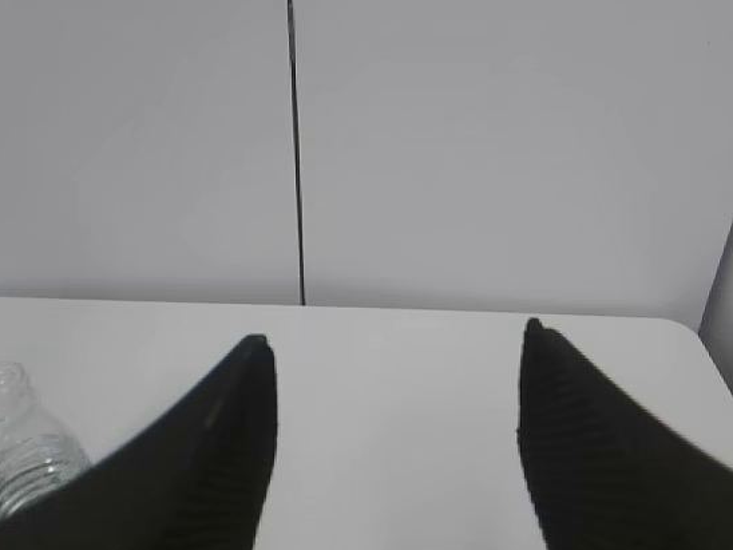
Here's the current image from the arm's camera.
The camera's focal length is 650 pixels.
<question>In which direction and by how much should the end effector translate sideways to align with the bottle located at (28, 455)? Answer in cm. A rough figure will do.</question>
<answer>Measured sideways from the fingers, the position of the bottle located at (28, 455) is 21 cm left.</answer>
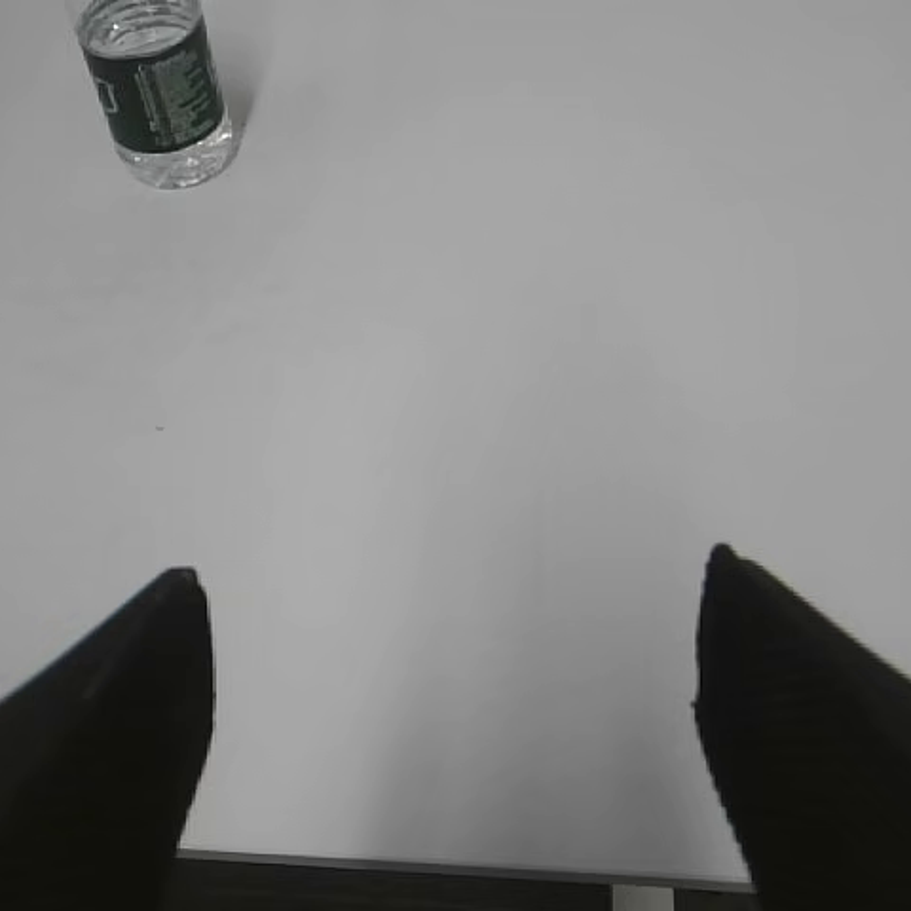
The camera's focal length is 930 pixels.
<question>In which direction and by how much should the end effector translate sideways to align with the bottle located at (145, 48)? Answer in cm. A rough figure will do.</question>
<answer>Measured sideways from the fingers, the position of the bottle located at (145, 48) is 13 cm left.</answer>
